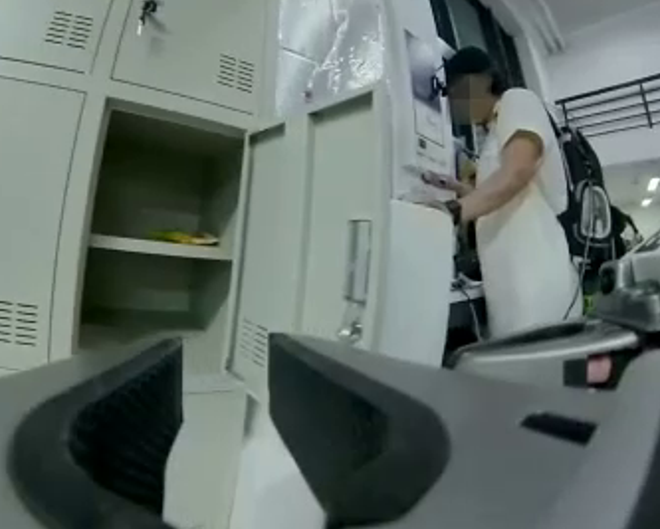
how far away is the surface at (127, 141) from the surface at (46, 2)
A: 15 inches
B: 46 inches
C: 81 inches
D: 26 inches
A: 15 inches
Camera distance of the surface at (226, 100)?
A: 17 inches
B: 67 inches
C: 9 inches
D: 34 inches
A: 17 inches
I need the actual distance from the surface at (393, 84) to the surface at (300, 327), not the on-screen one.
A: 22 inches
B: 13 inches
C: 61 inches
D: 36 inches
C: 61 inches
Estimate how far from the lens the surface at (127, 141) is.
A: 22 inches
B: 35 inches
A: 22 inches
So how far is the surface at (88, 115) from the surface at (80, 165)?
A: 7 inches
B: 31 inches
C: 14 inches
D: 3 inches
D: 3 inches
Along the camera's viewing axis, how much farther is the surface at (393, 84) than the surface at (88, 115)?
A: 48 inches
B: 104 inches
C: 70 inches
D: 155 inches
A: 48 inches
depth of the surface at (46, 2)
A: 12 inches
B: 8 inches
B: 8 inches
